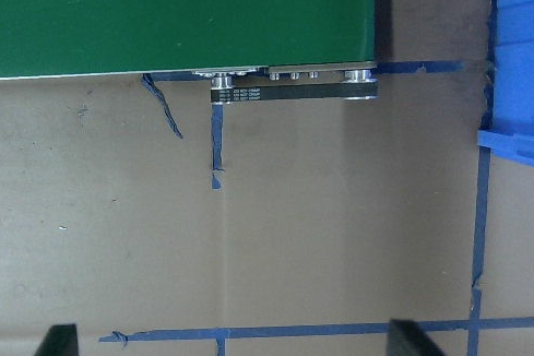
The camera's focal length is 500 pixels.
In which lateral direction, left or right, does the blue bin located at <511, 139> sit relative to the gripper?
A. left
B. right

B.

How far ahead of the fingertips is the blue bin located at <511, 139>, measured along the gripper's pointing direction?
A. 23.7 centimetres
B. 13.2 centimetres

A.

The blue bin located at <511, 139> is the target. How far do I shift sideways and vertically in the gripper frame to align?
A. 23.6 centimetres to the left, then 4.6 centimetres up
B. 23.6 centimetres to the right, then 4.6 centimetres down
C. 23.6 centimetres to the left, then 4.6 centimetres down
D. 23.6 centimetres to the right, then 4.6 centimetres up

D.

